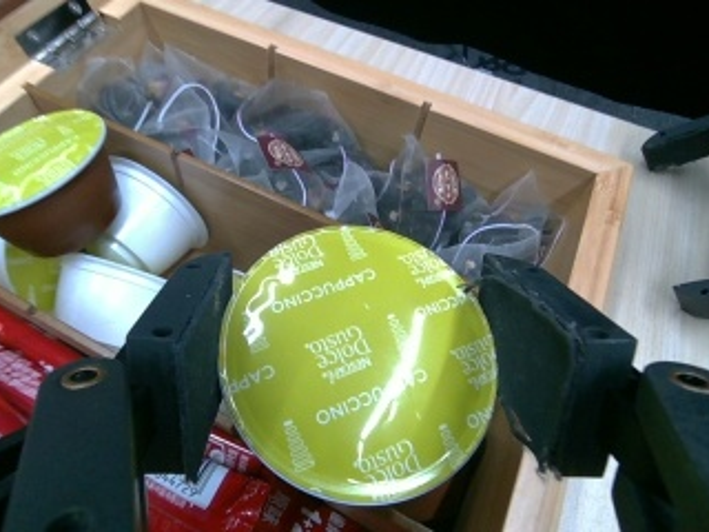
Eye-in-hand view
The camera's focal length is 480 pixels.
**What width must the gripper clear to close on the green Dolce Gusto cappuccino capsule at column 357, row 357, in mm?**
Maybe 49 mm.

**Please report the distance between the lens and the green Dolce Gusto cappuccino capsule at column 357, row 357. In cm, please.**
Approximately 8.4 cm.

